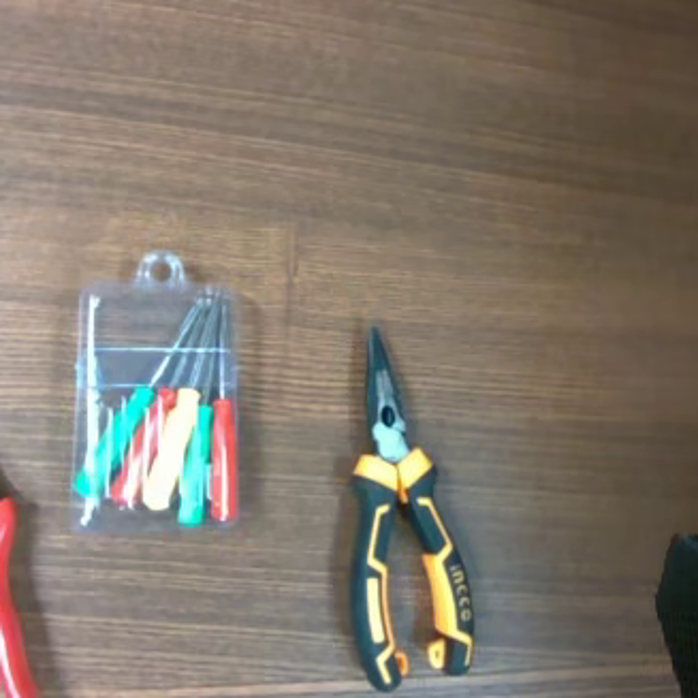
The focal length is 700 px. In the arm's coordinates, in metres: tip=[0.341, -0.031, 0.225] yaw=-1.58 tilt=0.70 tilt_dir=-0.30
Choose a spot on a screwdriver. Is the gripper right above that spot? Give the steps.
Screwdriver: pixel (165, 472)
Where the gripper would land: (210, 505)
Gap right in the image ≈ -0.020 m
Gap up in the image ≈ 0.014 m
Image right, in the arm's axes = (cos(yaw), sin(yaw)) = (cos(-1.58), sin(-1.58)) = (-0.009, -1.000)
Image up, in the arm's axes = (-sin(yaw), cos(yaw)) = (1.000, -0.009)
Move = gap right · image right + gap up · image up = -0.020 · (-0.009, -1.000) + 0.014 · (1.000, -0.009) = (0.014, 0.020) m
New position = tip + move = (0.341, -0.031) + (0.014, 0.020) = (0.355, -0.011) m
Distance to move = √(0.014² + 0.020²) = 0.024 m
Lined up (within 0.02 m)? 0.024 ≥ 0.02, so no
